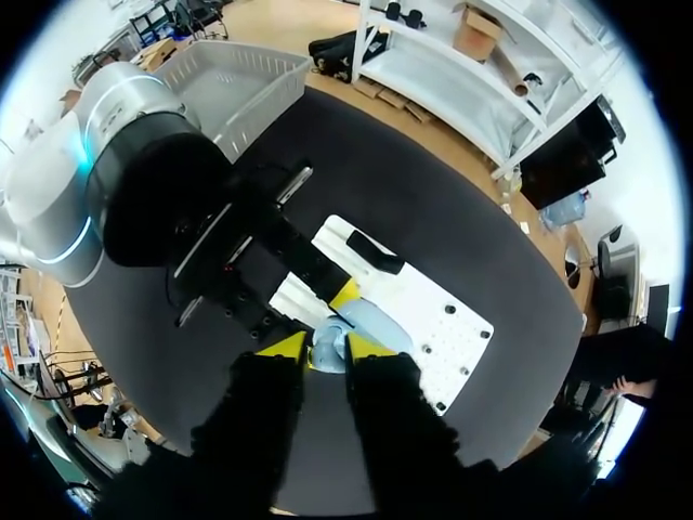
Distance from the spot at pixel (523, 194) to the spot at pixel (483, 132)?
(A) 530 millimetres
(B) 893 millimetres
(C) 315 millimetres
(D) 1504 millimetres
A
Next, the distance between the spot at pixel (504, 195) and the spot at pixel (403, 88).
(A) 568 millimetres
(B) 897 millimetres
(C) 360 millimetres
B
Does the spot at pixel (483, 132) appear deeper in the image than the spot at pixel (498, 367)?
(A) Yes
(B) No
A
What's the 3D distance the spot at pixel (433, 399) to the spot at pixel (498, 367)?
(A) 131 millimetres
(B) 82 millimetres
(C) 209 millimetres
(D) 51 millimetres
A
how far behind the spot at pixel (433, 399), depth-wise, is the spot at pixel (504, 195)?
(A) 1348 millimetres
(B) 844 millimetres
B
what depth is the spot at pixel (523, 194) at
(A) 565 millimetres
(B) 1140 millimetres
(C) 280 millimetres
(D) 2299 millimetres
B
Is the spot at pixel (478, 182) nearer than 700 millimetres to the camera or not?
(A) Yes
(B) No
B
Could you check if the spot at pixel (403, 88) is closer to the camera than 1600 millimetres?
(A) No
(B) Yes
B
